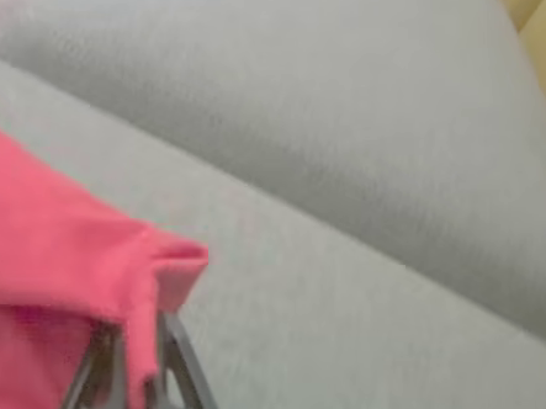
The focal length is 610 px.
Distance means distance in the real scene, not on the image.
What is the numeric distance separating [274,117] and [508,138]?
0.823 feet

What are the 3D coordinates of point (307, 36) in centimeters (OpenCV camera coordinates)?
(2.7, -14.8, 58.4)

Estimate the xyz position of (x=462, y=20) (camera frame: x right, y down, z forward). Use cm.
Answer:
(24.6, -24.3, 92.8)

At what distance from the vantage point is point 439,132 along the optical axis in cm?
55.2

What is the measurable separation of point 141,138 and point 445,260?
25.7cm

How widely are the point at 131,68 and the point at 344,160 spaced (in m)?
0.174

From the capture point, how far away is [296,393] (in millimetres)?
206

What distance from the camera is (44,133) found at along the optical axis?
26.9 cm

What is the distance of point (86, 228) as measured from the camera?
10.5 cm

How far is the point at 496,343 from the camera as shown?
31.6cm

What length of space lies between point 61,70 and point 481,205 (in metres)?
0.333

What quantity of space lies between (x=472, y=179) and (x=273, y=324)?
331mm

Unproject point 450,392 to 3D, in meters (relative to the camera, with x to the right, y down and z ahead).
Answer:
(0.069, 0.075, 0.254)

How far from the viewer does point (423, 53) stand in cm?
69.3

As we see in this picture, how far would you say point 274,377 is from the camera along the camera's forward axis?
20.6 centimetres

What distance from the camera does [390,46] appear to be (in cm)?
65.5

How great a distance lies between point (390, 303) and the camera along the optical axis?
0.292m

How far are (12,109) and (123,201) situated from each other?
7.9 cm
